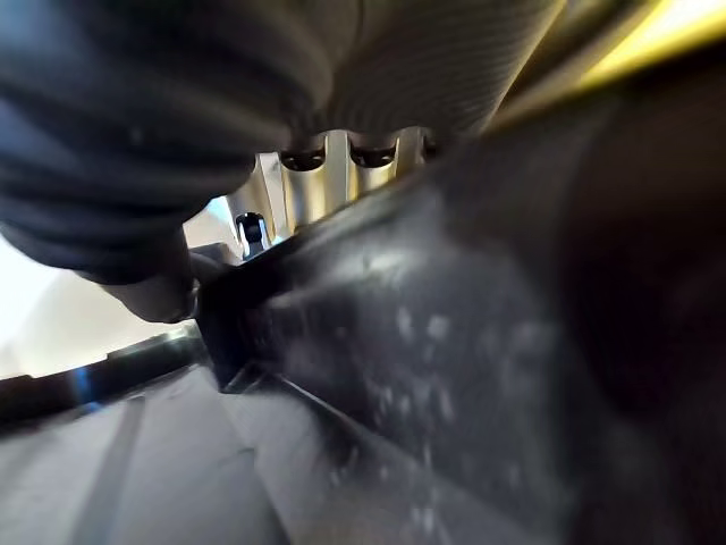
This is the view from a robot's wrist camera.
1. What's the camera's distance to point [373, 457] (centimetres)? Leave out the unit.
7.7
2. Of point [479, 92] and point [167, 426], which is a longer way from the camera?
point [167, 426]
3. How distant is point [479, 92] from point [27, 527] (centimetres)? Leave out the unit.
14.5
4. How far does the camera sit from point [567, 256] (centimetres)? Leave out the unit.
4.8
5. Tell me the distance from the viewpoint to point [217, 461]. In centimetres, please. Leave out the unit.
9.2
